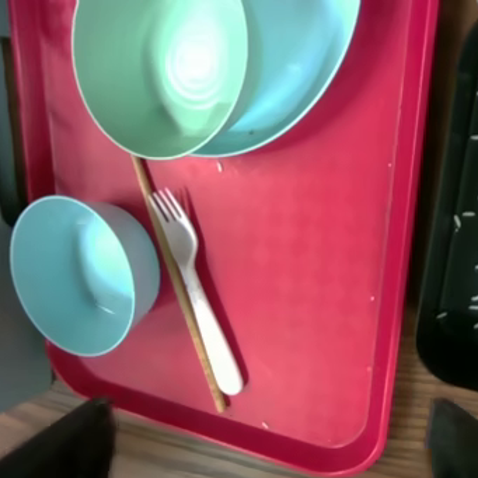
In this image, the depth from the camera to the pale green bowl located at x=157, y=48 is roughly 30.1 cm.
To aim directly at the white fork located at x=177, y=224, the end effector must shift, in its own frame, down.
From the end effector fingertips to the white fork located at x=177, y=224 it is 24.5 cm.
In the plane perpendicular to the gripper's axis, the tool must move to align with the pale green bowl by 7.7 cm left and 6.9 cm up.
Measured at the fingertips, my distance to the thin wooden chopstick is 25.4 cm.
